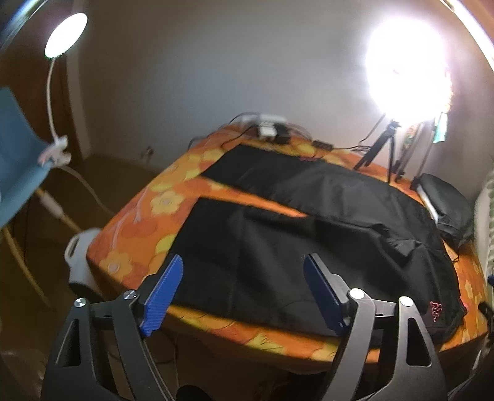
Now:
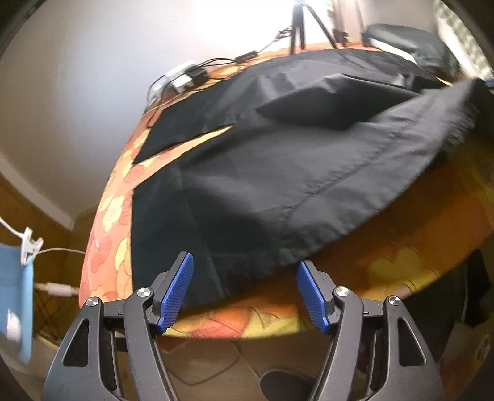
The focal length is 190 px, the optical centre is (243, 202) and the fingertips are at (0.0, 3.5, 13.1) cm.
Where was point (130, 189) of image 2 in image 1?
[192, 196]
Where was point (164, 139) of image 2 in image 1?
[236, 178]
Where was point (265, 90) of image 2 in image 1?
[324, 196]
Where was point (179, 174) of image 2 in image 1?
[242, 220]
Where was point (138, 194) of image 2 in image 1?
[199, 207]
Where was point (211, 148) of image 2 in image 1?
[273, 221]
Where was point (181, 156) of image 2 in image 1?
[248, 206]
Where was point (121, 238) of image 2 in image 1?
[170, 232]
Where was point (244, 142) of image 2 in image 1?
[294, 234]
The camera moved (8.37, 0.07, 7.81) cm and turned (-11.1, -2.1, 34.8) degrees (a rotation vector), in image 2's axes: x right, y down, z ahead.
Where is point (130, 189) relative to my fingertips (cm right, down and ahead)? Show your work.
In image 1: (192, 196)
Lens distortion: too large to triangulate
Estimated depth ≈ 25.0 cm
Right of the camera ≈ -17.1 cm
Down from the camera ≈ -2.0 cm
Offset = (right, down, depth) − fingertips = (-17.1, -2.0, 25.0) − (0.0, 3.5, 13.1) = (-17.1, -5.5, 11.9) cm
Would the fingertips close on that exact spot? no
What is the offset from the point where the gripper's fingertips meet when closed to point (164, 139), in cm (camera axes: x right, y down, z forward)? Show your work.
In image 1: (236, 178)
Lens distortion: too large to triangulate
Estimated depth ≈ 28.4 cm
Right of the camera ≈ -13.3 cm
Down from the camera ≈ -10.5 cm
Offset = (right, down, depth) − fingertips = (-13.3, -10.5, 28.4) − (0.0, 3.5, 13.1) = (-13.3, -14.0, 15.3) cm
Would the fingertips close on that exact spot? no
